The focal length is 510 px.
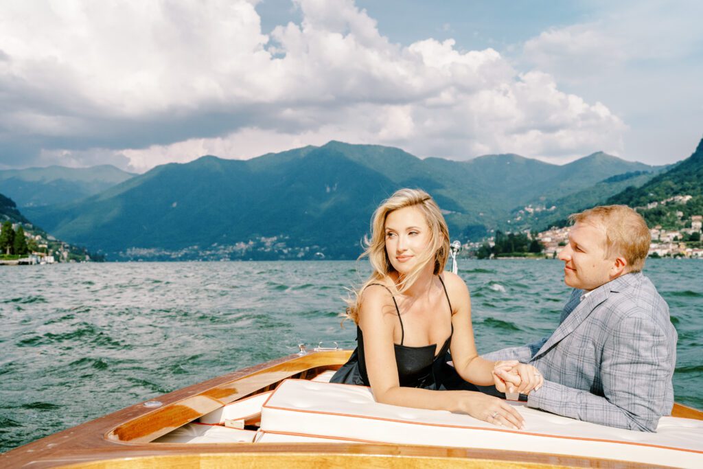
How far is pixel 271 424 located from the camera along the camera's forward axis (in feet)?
7.88

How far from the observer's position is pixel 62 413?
23.2 feet

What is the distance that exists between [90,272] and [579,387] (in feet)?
220

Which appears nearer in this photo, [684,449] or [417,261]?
[684,449]

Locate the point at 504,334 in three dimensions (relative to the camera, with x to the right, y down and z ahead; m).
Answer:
(3.83, 2.50, 12.64)

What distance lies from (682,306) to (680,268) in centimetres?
4456

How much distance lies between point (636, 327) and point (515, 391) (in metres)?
0.69

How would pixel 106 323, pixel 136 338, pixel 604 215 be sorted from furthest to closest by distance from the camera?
pixel 106 323
pixel 136 338
pixel 604 215

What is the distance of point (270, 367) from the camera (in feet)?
15.4

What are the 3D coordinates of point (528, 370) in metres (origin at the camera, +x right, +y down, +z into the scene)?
(0.91, 0.70, 2.62)

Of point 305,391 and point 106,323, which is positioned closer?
point 305,391

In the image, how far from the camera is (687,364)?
9.27m

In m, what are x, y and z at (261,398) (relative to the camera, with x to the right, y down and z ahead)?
(-0.69, 1.25, 3.86)

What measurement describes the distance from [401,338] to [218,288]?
94.5 feet

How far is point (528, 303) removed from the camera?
1981 centimetres

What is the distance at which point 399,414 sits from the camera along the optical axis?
2.48m

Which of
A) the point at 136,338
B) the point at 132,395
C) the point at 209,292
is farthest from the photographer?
the point at 209,292

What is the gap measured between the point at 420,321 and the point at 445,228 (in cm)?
57

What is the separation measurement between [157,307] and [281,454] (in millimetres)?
18894

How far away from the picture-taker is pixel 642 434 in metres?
2.36

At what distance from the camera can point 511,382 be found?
8.77 feet

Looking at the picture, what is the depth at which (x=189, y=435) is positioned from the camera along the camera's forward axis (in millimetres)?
3521

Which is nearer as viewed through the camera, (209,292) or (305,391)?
(305,391)
